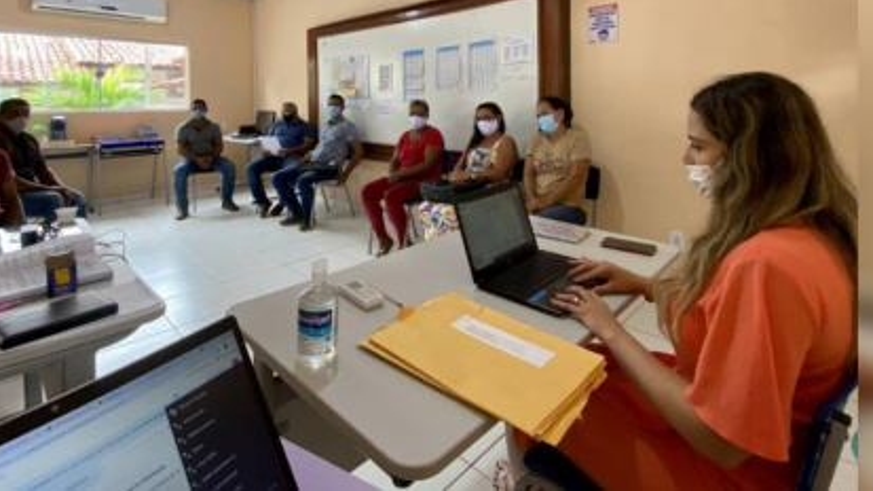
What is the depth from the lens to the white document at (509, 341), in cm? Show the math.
Opposite edges: (454, 319), (549, 361)
Real size across the view ≈ 19.1 cm
Size in pixels = √((549 - 454)² + (361 - 319)²) = 104 px
Focal length ≈ 620 px
Depth = focal length × real size / size in pixels = 620 × 19.1 / 104 = 113.9 cm
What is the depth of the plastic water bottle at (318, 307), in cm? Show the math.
Opposite edges: (318, 259), (314, 370)
Real size across the view ≈ 19.3 cm
Size in pixels = √((318 - 314)² + (370 - 259)²) = 111 px
Depth = focal length × real size / size in pixels = 620 × 19.3 / 111 = 107.8 cm
